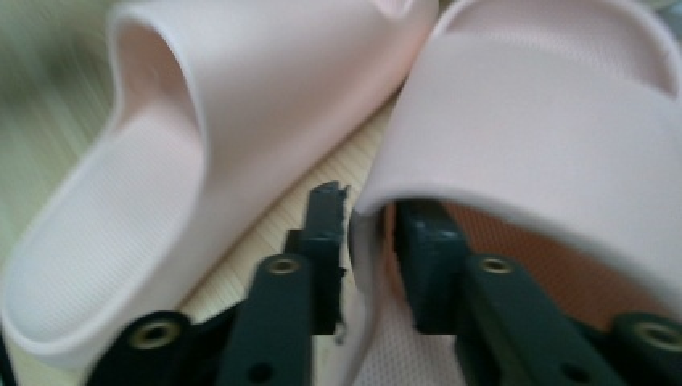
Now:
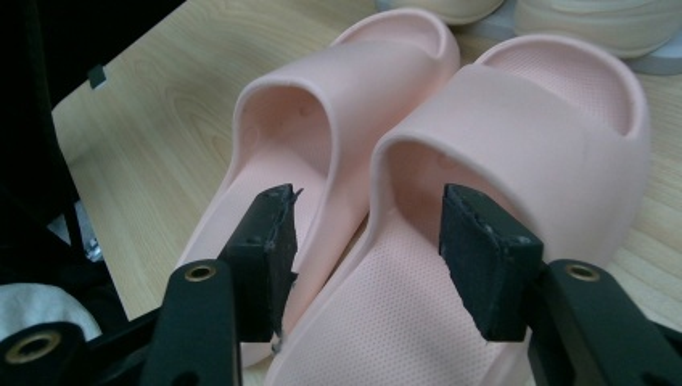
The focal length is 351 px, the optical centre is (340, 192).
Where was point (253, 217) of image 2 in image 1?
on the gripper
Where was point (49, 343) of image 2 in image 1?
on the gripper
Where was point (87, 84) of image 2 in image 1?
out of view
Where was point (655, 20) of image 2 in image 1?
out of view
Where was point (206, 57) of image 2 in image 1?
out of view
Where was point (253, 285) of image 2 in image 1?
on the gripper
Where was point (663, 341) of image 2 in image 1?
on the gripper
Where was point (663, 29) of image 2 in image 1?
out of view
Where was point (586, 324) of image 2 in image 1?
on the gripper
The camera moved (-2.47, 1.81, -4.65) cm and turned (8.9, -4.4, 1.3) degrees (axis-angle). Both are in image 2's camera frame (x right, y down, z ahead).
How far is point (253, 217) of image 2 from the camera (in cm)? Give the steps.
In image 1: it moves with the camera, so can't triangulate
Depth by eye ≈ 8.4 cm
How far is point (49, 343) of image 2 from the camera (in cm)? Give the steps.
In image 1: it moves with the camera, so can't triangulate
Depth by eye ≈ 5.5 cm
